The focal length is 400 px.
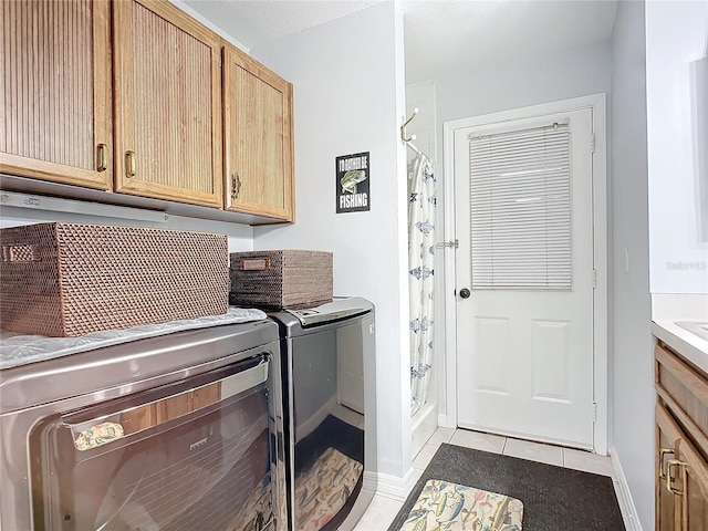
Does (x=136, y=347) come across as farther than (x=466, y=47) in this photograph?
No

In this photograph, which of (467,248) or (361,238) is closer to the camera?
(361,238)

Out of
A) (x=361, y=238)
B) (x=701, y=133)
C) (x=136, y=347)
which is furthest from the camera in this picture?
(x=361, y=238)

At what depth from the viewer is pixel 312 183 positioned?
2.16m

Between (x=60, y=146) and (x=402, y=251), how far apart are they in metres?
1.40

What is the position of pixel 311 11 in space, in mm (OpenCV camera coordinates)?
(-215, -1283, 2010)

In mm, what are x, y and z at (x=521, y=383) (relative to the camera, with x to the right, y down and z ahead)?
(1118, 786, 2652)

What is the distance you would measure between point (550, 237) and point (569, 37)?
3.88 feet

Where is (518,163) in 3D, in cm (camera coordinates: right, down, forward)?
(109, -68, 263)

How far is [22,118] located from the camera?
109cm

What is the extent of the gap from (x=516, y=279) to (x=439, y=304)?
1.80 feet

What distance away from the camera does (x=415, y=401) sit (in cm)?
256

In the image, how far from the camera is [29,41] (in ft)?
3.62

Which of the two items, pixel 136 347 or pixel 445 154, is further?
pixel 445 154

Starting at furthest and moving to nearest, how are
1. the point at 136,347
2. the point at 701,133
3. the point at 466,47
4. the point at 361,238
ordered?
the point at 466,47 > the point at 361,238 > the point at 701,133 > the point at 136,347

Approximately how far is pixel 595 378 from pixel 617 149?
4.45 ft

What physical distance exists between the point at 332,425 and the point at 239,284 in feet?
2.32

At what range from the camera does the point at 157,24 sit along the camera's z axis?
1466 millimetres

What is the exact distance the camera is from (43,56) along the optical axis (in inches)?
44.7

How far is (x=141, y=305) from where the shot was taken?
3.63 feet

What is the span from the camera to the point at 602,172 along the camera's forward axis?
7.90 feet

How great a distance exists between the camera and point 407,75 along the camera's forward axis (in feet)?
9.24

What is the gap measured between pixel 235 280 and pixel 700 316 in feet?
5.80
